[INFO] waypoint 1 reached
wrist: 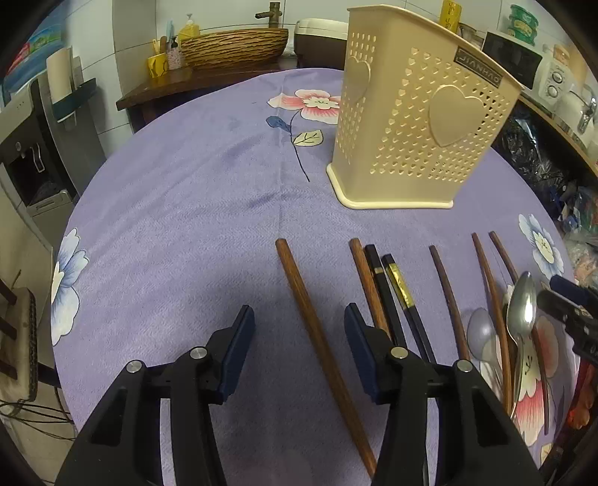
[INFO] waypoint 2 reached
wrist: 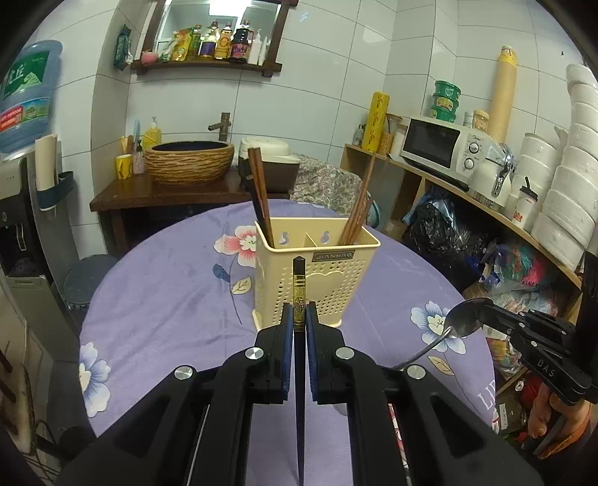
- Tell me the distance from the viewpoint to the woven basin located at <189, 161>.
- Around 26.8 inches.
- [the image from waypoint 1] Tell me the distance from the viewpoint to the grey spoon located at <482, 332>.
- Around 4.5 inches.
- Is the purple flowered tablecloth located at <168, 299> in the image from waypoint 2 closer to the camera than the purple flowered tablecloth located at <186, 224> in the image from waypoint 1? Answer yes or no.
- No.
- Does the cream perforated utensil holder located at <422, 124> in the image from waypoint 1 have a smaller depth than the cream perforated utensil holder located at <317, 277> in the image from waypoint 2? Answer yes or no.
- Yes.
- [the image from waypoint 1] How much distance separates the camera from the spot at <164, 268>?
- Around 5.4 inches.
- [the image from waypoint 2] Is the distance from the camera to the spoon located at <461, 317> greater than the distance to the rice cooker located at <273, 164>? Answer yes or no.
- No.
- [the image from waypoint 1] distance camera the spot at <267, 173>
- Around 7.8 inches.
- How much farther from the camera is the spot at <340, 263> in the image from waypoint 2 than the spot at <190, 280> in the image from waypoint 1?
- 5.0 inches.
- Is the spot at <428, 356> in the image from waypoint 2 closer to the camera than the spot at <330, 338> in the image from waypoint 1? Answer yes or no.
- No.
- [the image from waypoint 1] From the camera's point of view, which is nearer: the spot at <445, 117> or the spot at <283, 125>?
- The spot at <445, 117>.
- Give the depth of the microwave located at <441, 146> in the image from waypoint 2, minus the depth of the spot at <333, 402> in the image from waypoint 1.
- 27.5 inches.
